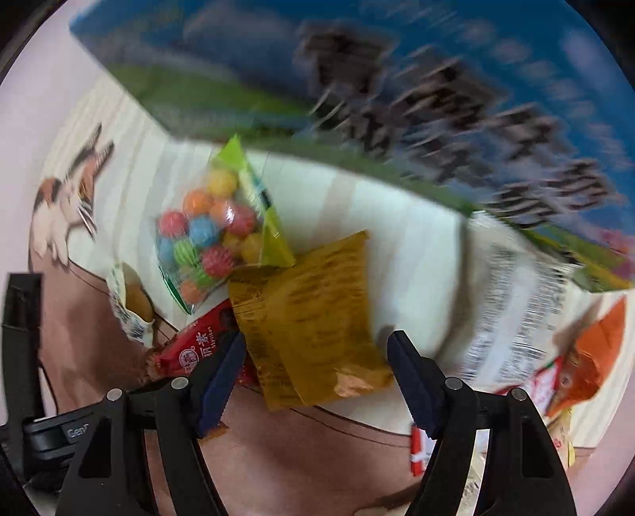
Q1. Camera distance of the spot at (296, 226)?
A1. 12.2 cm

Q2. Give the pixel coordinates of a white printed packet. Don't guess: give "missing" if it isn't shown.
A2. (512, 302)

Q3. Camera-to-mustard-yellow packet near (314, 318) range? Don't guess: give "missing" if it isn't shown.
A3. 10.4 cm

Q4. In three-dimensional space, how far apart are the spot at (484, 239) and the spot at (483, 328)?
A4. 4.2 cm

